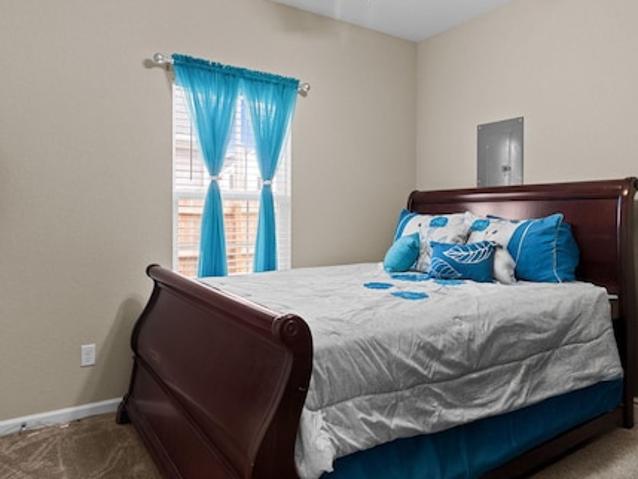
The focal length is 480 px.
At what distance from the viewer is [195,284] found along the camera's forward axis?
200 cm

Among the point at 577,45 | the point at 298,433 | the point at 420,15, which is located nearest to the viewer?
the point at 298,433

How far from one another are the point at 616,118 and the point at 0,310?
3.67 metres

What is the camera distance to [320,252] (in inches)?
147

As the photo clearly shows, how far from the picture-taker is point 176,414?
1973 mm

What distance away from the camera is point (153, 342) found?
2416 millimetres

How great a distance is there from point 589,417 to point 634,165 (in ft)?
4.80

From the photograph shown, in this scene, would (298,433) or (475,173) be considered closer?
(298,433)

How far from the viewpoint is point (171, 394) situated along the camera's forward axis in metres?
2.05

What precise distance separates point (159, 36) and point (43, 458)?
244 centimetres

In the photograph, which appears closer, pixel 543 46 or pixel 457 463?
pixel 457 463

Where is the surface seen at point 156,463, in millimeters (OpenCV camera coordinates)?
(-698, 962, 2051)

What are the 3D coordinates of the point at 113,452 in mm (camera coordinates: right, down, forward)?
(-994, 1032, 2301)

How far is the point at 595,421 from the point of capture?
2443 mm

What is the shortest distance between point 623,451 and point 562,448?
46 cm

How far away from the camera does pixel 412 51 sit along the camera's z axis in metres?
4.25

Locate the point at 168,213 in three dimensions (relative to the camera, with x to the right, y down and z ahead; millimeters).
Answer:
(-958, -166, 3031)

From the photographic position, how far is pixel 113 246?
284 centimetres

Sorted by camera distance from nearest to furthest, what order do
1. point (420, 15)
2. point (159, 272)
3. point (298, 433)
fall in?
1. point (298, 433)
2. point (159, 272)
3. point (420, 15)

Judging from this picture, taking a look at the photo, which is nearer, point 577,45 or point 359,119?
point 577,45

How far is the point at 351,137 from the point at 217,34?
1289 mm

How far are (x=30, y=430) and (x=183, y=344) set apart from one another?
1.23 metres

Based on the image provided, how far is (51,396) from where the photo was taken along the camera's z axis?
2.66m
